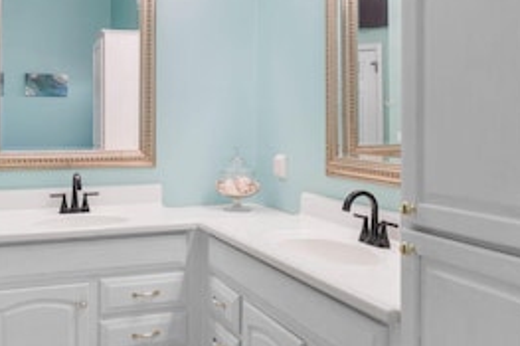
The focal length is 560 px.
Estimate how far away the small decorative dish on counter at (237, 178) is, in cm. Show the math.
Opposite edges: (250, 170), (225, 207)
Physical span ≈ 21.5 cm
Apparent span = √((250 - 225)² + (207 - 170)²) = 45 px
Depth = focal length · physical span / apparent span = 560 · 21.5 / 45 = 267.6 cm
